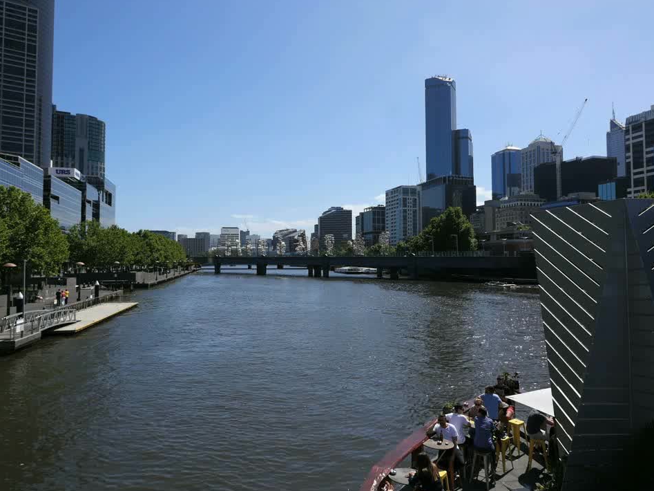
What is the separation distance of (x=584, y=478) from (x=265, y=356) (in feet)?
80.3

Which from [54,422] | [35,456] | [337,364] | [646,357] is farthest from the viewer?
[337,364]

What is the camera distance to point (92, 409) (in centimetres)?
2093

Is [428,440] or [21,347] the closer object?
[428,440]

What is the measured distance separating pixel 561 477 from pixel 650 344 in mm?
3205

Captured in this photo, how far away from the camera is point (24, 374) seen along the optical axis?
2674 cm

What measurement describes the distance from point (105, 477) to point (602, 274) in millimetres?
13834

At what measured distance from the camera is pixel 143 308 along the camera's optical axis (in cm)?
6021

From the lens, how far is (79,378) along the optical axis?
26.0m

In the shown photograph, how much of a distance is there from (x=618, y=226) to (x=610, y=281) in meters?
0.91

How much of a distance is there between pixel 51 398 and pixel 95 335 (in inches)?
707

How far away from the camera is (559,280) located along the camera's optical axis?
9.38m

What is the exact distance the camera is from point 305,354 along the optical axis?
106 feet

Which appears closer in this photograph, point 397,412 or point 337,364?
point 397,412

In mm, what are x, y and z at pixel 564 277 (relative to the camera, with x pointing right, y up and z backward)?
(4343, -588, -9256)

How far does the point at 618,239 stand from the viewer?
8291 mm

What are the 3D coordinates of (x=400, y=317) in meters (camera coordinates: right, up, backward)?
(7.55, -7.36, -52.59)

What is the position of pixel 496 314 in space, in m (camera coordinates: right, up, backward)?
(18.14, -7.34, -54.23)

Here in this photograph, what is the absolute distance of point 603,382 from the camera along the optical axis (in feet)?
27.7

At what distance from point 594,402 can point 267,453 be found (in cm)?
1057

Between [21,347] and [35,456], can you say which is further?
[21,347]

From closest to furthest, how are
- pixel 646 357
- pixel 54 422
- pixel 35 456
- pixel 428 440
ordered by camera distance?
pixel 646 357, pixel 428 440, pixel 35 456, pixel 54 422

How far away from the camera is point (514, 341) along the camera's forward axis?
37.0m
